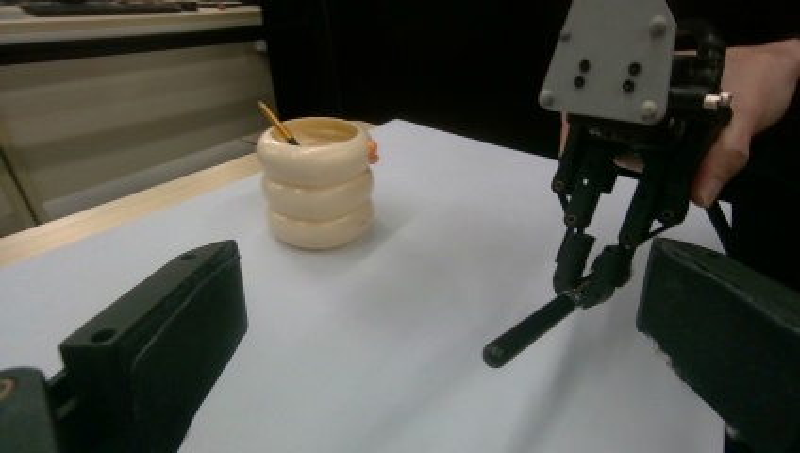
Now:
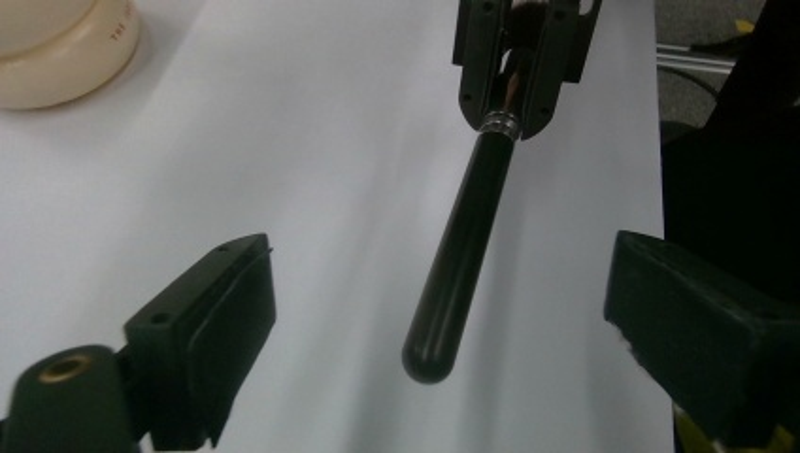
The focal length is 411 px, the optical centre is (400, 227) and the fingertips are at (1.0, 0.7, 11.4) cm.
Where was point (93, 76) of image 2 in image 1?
[339, 240]
